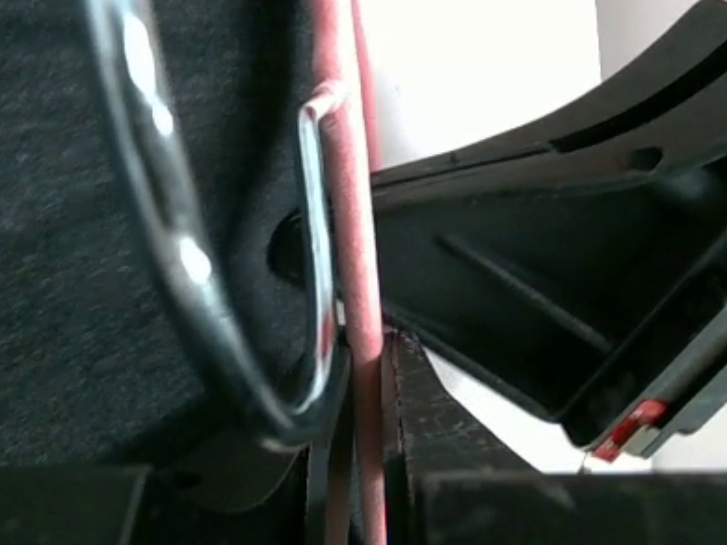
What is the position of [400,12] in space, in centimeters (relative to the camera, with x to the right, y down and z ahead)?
(1.2, -8.6, 23.8)

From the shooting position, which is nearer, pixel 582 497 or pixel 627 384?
pixel 582 497

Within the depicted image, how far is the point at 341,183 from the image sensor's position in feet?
0.403

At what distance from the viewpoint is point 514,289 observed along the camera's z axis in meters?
0.167

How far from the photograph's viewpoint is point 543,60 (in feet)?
1.237

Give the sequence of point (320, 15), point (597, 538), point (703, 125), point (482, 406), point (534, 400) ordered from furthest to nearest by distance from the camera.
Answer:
point (482, 406)
point (534, 400)
point (703, 125)
point (320, 15)
point (597, 538)

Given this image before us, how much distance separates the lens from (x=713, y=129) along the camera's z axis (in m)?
0.147

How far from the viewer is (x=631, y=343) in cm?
16.6

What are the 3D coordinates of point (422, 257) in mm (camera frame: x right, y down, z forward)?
(14, -3, 163)

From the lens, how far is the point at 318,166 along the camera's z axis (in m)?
0.123

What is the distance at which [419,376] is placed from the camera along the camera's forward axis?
0.112 metres

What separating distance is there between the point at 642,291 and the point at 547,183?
36 mm

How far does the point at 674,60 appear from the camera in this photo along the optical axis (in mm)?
168

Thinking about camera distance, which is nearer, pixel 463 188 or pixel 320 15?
pixel 320 15

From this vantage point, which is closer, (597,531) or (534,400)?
(597,531)

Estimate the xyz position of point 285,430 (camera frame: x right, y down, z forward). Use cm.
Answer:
(-1.0, 2.0, 9.2)

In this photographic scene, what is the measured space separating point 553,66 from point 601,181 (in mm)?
263

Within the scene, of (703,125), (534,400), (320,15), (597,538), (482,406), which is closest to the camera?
(597,538)

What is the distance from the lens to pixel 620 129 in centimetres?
16.7

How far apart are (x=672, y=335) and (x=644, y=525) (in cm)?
14.0

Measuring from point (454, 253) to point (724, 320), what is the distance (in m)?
0.061
